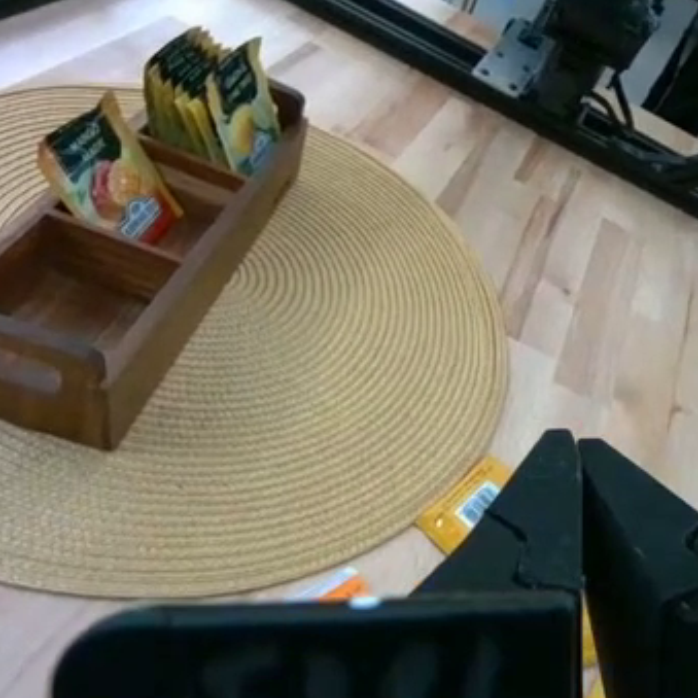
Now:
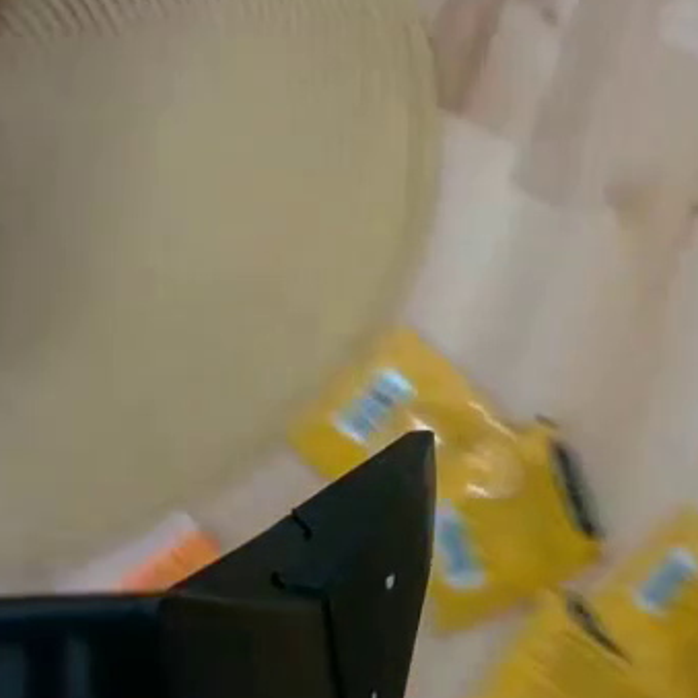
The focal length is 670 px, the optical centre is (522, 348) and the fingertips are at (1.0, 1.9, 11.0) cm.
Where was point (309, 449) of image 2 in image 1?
[430, 529]
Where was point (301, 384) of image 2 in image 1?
[425, 487]
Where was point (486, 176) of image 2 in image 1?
[538, 374]
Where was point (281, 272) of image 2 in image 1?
[412, 416]
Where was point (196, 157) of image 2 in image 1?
[360, 346]
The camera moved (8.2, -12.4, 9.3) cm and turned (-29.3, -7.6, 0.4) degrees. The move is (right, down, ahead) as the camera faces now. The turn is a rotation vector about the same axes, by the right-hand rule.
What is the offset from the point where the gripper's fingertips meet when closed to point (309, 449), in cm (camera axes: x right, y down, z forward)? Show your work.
In image 1: (430, 529)
Lens distortion: small
Without the rotation = (430, 529) rotated by (29.3, 7.6, -0.4) degrees = (522, 178)
Shift in y = 178 - 449 = -271 px
Pixels from centre = 178 - 348 = -170 px
Depth = (focal length * move down - pixels from centre * move ahead) / shift = (670 * (-12.4) - (-170) * 9.3) / (-271) = (-8308 - (-1581)) / (-271) = -6727 / (-271) = 24.8 cm
Right of the camera = (x - centre x) * depth / focal length = (309 - 522) * 24.8 / 670 = -7.9 cm
Down from the camera = (y - centre y) * depth / focal length = (449 - 348) * 24.8 / 670 = 3.7 cm
Offset = (right, down, depth) - fingertips = (-7.9, 3.7, 24.8) - (1.0, 1.9, 11.0) = (-8.9, 1.8, 13.8) cm
Between the fingers? no
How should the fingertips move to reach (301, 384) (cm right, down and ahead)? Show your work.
In image 1: (425, 487)
Lens distortion: small
Without the rotation = (425, 487) rotated by (29.3, 7.6, -0.4) degrees = (515, 136)
Shift in y = 136 - 384 = -248 px
Pixels from centre = 136 - 348 = -212 px
Depth = (focal length * move down - pixels from centre * move ahead) / shift = (670 * (-12.4) - (-212) * 9.3) / (-248) = (-8308 - (-1971.6)) / (-248) = -6336.4 / (-248) = 25.5 cm
Right of the camera = (x - centre x) * depth / focal length = (301 - 522) * 25.5 / 670 = -8.4 cm
Down from the camera = (y - centre y) * depth / focal length = (384 - 348) * 25.5 / 670 = 1.4 cm
Offset = (right, down, depth) - fingertips = (-8.4, 1.4, 25.5) - (1.0, 1.9, 11.0) = (-9.4, -0.5, 14.5) cm
Between the fingers? no
